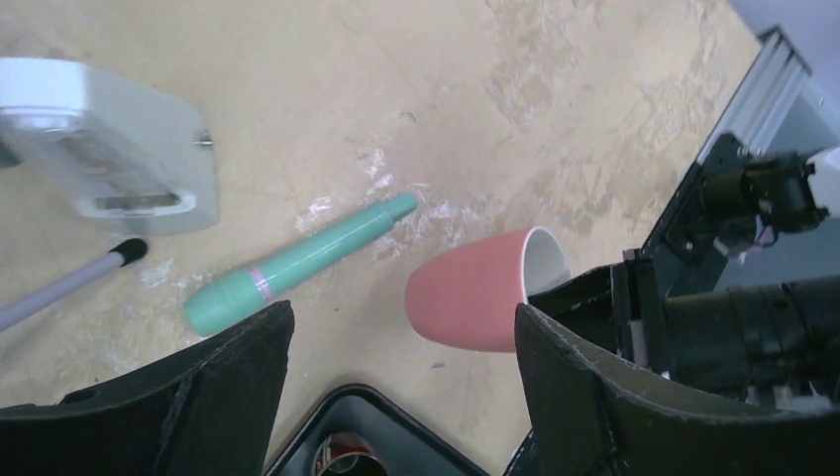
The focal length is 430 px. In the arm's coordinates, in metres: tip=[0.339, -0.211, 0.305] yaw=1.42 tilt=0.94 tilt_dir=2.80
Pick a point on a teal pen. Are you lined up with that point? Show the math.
Teal pen: at (298, 262)
Where the gripper would land if lowered straight down: (338, 286)
Offset right in the image ≈ -0.040 m
Offset up in the image ≈ 0.022 m
Image right, in the arm's axes = (cos(yaw), sin(yaw)) = (cos(1.42), sin(1.42)) = (0.150, 0.989)
Image up, in the arm's axes = (-sin(yaw), cos(yaw)) = (-0.989, 0.150)
Move = offset right × image right + offset up × image up = -0.040 × (0.150, 0.989) + 0.022 × (-0.989, 0.150) = (-0.028, -0.036) m
New position = tip + move = (0.339, -0.211) + (-0.028, -0.036) = (0.311, -0.247) m
Distance to move = √((-0.028)² + (-0.036)²) = 0.046 m
Lined up (within 0.02 m)? 0.046 ≥ 0.02, so no
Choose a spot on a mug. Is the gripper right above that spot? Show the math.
Mug: at (470, 302)
Where the gripper would land if lowered straight down: (338, 286)
Offset right in the image ≈ 0.070 m
Offset up in the image ≈ -0.006 m
Image right, in the arm's axes = (cos(yaw), sin(yaw)) = (cos(1.42), sin(1.42)) = (0.150, 0.989)
Image up, in the arm's axes = (-sin(yaw), cos(yaw)) = (-0.989, 0.150)
Move = offset right × image right + offset up × image up = 0.070 × (0.150, 0.989) + (-0.006) × (-0.989, 0.150) = (0.016, 0.068) m
New position = tip + move = (0.339, -0.211) + (0.016, 0.068) = (0.355, -0.143) m
Distance to move = √(0.016² + 0.068²) = 0.070 m
Lined up (within 0.02 m)? 0.070 ≥ 0.02, so no
